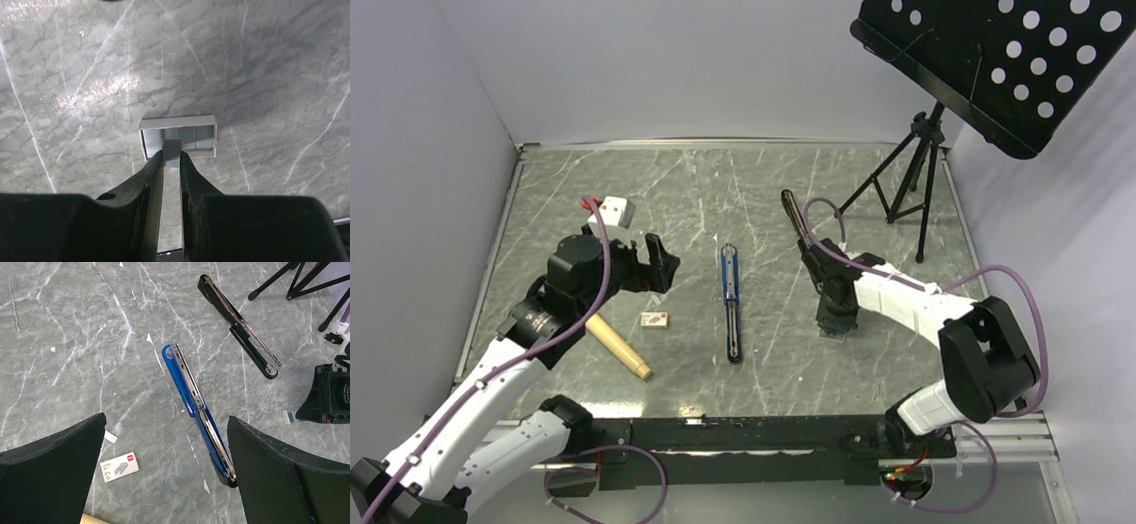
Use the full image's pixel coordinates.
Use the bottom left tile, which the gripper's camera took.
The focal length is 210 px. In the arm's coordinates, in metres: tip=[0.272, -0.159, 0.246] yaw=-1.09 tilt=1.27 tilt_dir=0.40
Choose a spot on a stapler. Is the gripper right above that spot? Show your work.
Stapler: at (188, 390)
Going straight down, the gripper lands at: (134, 452)
Error right in the image ~ 0.087 m
Error up in the image ~ 0.113 m
Image right, in the arm's axes = (cos(yaw), sin(yaw)) = (cos(-1.09), sin(-1.09)) = (0.462, -0.887)
Image up, in the arm's axes = (-sin(yaw), cos(yaw)) = (0.887, 0.462)
Move = error right * image right + error up * image up = 0.087 * (0.462, -0.887) + 0.113 * (0.887, 0.462) = (0.140, -0.025) m
Goal = tip + move = (0.272, -0.159) + (0.140, -0.025) = (0.412, -0.184) m
Length of the move = sqrt(0.140**2 + (-0.025)**2) = 0.142 m
Lined up (within 0.02 m)? 0.142 >= 0.02, so no
